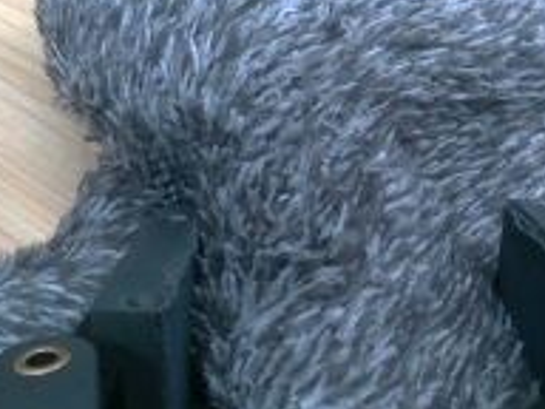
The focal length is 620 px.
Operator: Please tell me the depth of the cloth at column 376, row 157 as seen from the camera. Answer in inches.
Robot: 3.9
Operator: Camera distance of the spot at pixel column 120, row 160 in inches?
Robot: 4.1
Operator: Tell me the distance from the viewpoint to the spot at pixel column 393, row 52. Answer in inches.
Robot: 4.4
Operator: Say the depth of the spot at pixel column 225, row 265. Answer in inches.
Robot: 3.5
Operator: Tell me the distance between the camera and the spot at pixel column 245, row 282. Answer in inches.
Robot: 3.5
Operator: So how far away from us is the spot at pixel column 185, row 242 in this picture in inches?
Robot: 3.4
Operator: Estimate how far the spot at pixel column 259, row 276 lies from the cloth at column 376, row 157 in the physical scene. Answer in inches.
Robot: 1.1
